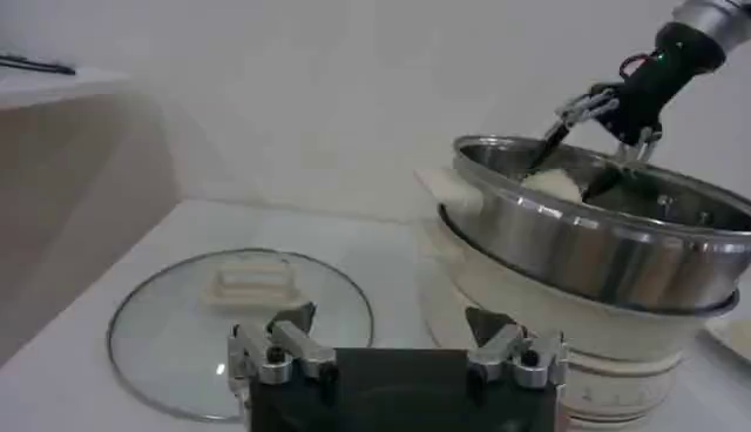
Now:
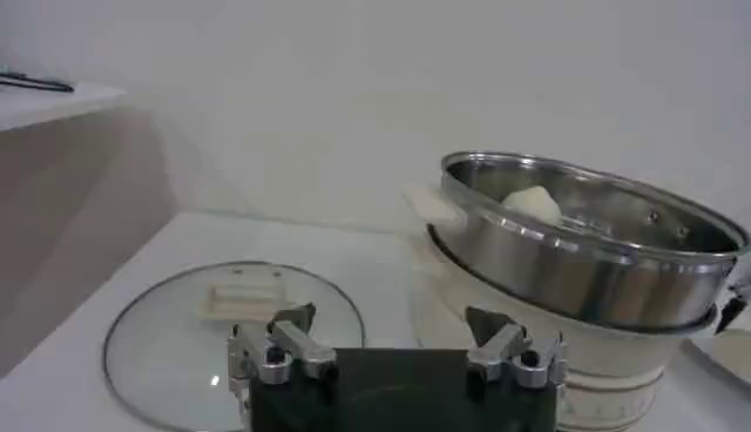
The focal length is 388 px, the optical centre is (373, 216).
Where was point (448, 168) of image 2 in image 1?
[461, 149]
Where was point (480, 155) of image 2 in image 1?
[492, 140]
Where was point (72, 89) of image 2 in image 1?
[74, 72]
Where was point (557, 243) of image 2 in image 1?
[577, 221]
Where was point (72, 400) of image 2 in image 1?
[77, 384]
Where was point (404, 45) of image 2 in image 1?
[411, 27]
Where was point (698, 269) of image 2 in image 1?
[723, 248]
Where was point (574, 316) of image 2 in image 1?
[593, 297]
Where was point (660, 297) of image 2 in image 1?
[684, 277]
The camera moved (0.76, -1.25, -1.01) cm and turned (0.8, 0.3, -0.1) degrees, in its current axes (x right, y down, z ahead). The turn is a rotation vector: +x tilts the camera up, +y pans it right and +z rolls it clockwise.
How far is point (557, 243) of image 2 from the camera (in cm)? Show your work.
In image 1: (577, 221)
Lens distortion: small
Corrected for the turn = (577, 221) rotated by (-0.8, -0.3, 0.1) degrees = (574, 227)
Disparity in x = 574 - 557 = 17 px
Pixels from centre = 574 - 373 = 201 px
Depth = (focal length · move right - pixels from centre · move ahead) / disparity = (388 · 0.76 - 201 · (-1.01)) / 17 = (294.88 - (-203.01)) / 17 = 497.89 / 17 = 29.3 cm
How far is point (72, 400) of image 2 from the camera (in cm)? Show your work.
In image 1: (77, 384)
Lens distortion: small
Corrected for the turn = (77, 384) rotated by (-0.8, -0.3, 0.1) degrees = (72, 391)
Disparity in y = 391 - 400 = -9 px, too small to triangulate
Depth by eye ≈ 34.7 cm
